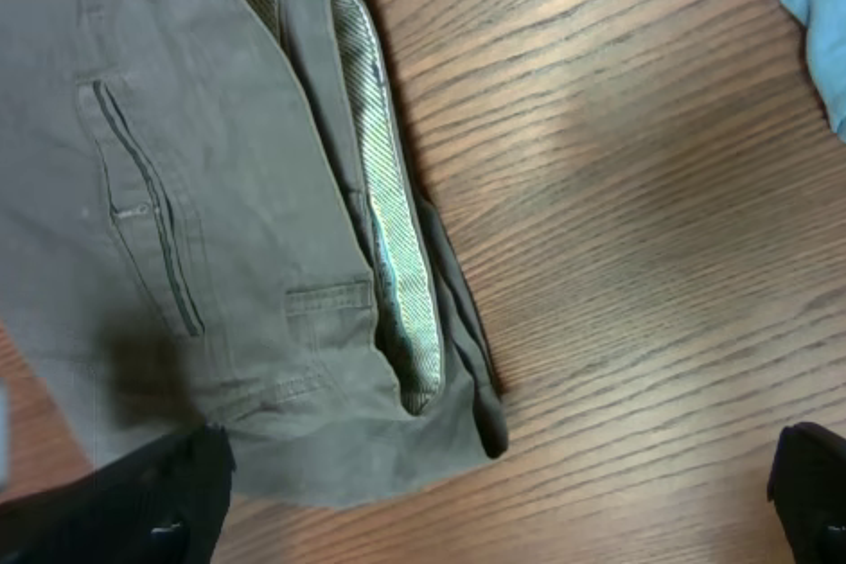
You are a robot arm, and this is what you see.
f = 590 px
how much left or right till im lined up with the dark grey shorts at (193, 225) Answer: left: 15.9 centimetres
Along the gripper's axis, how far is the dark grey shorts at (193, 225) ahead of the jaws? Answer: 20.0 centimetres
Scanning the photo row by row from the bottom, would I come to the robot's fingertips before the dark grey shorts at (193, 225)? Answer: yes
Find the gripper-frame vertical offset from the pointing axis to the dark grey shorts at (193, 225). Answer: down: 4.6 centimetres
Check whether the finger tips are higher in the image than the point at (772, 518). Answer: yes
